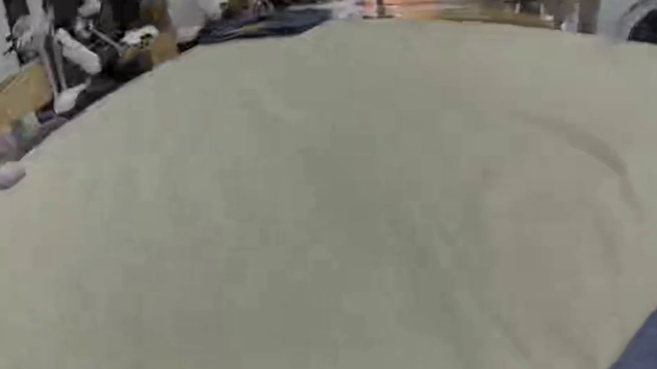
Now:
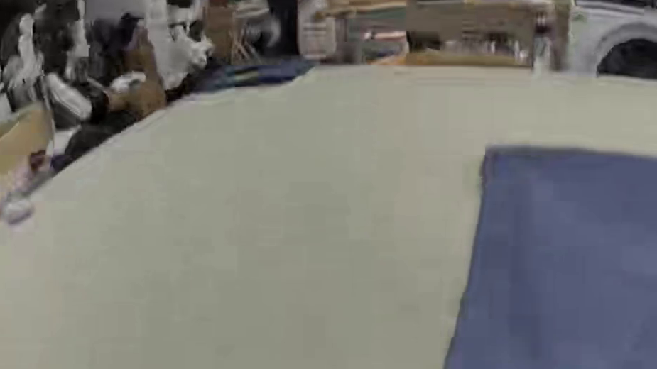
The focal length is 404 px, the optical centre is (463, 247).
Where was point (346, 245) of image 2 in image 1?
[351, 223]
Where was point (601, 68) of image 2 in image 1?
[633, 34]
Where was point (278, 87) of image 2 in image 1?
[287, 40]
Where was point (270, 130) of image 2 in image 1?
[278, 87]
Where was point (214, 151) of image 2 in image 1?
[216, 109]
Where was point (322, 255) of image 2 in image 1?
[323, 233]
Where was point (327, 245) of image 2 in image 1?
[330, 222]
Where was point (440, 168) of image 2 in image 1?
[462, 135]
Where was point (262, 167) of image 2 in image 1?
[265, 127]
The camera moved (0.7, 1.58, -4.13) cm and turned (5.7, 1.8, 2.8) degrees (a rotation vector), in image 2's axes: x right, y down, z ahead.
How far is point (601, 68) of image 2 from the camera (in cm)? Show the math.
In image 1: (633, 34)
Lens distortion: too large to triangulate
Estimated depth ≈ 135.7 cm
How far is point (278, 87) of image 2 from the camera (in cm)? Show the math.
In image 1: (287, 40)
Lens distortion: too large to triangulate
Estimated depth ≈ 80.6 cm
